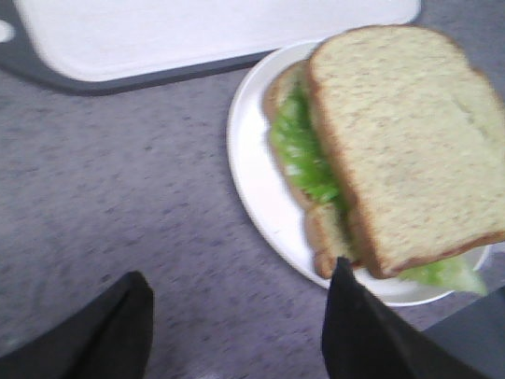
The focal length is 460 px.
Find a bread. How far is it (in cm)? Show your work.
Position in the image: (416, 140)
Endpoints: (387, 26), (464, 251)
Span in the image = √((464 - 387)² + (251 - 26)²) = 238 px
Actual span ≈ 13.8 cm
Depth = focal length · actual span / span in the image = 460 · 13.8 / 238 = 26.7 cm
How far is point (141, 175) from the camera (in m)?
0.263
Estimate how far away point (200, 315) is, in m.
0.246
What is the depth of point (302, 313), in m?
0.263
